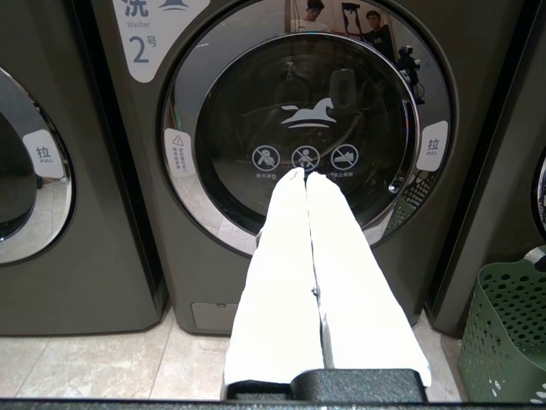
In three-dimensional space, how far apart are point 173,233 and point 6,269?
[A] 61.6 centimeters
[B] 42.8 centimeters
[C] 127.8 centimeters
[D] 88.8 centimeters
B
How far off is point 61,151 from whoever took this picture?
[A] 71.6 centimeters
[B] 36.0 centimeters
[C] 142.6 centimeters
A
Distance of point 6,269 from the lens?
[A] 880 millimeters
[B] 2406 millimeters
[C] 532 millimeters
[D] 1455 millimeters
A
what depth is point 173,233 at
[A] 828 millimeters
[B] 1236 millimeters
A
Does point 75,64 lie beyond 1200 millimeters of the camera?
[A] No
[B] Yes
A
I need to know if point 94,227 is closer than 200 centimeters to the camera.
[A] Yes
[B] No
A
